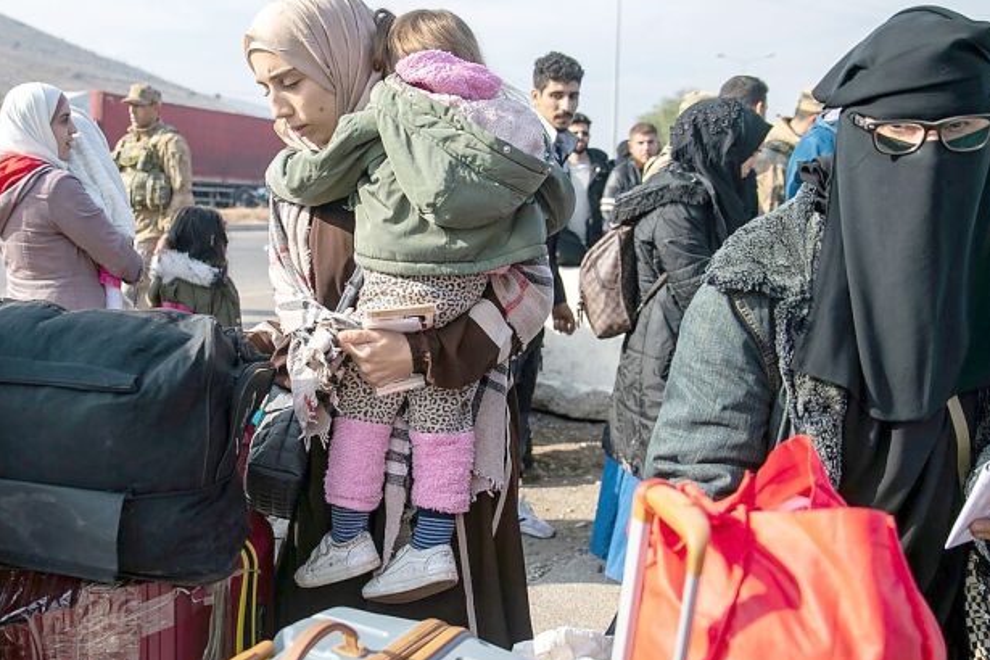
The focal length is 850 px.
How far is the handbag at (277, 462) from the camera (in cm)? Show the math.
Endpoints: (287, 390), (269, 517)
Actual size ≈ 29.2 cm
Size in pixels = √((287 − 269)² + (517 − 390)²) = 128 px
Distance = focal length × actual size / size in pixels = 850 × 29.2 / 128 = 193.9 cm
